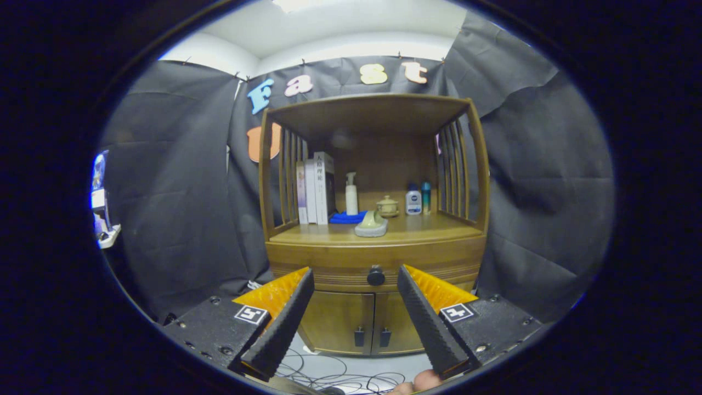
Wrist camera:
nearer of the wooden cabinet @ (375, 258) and the countertop @ (417, 226): The wooden cabinet
nearer of the point at (260, 269) and the blue cap @ (413, 188): The blue cap @ (413, 188)
nearer of the point at (278, 100) and the point at (370, 163): The point at (370, 163)
nearer of the point at (284, 237) and the point at (371, 247): The point at (371, 247)
nearer of the point at (386, 244) and the point at (395, 86): The point at (386, 244)
Distance (the point at (260, 269), the wooden cabinet @ (375, 258)): 108.4 cm
